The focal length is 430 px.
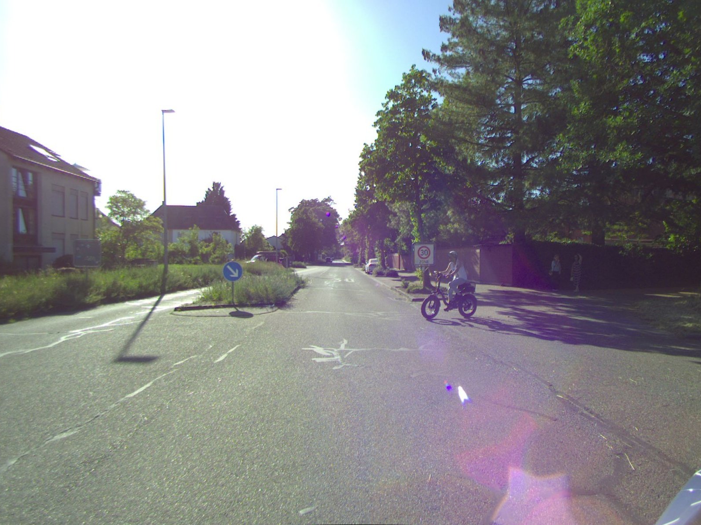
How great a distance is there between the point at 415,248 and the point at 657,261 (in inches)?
673

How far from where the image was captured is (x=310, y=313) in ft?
37.7

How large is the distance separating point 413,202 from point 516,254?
19.9 ft

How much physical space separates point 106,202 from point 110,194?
3.74 feet

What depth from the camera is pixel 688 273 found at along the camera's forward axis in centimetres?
2464

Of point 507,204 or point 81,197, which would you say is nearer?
point 507,204

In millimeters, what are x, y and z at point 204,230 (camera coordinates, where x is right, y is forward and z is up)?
(-25716, 77513, 5447)

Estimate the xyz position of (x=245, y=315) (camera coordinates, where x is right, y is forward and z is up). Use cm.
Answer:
(-260, 1081, -126)

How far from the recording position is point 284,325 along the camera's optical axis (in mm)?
9325

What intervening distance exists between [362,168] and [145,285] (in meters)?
9.83

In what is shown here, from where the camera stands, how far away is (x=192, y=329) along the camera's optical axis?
8.75m

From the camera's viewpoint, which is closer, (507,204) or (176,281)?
(507,204)

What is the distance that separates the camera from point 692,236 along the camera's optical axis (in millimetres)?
25312

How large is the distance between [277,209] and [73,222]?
70.5ft

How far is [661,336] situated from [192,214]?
79.9m

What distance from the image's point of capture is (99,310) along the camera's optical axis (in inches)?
503

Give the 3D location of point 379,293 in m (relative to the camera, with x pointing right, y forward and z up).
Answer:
(1.20, 17.88, -1.23)

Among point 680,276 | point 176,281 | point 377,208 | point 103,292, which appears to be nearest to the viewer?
point 103,292

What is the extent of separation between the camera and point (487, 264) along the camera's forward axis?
22.0 metres

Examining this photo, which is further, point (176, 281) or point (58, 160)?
point (58, 160)

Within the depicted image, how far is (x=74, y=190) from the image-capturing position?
2831 cm

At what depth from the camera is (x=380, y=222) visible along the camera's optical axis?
114 feet

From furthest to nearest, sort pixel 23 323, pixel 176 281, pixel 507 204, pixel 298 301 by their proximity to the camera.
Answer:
1. pixel 176 281
2. pixel 507 204
3. pixel 298 301
4. pixel 23 323
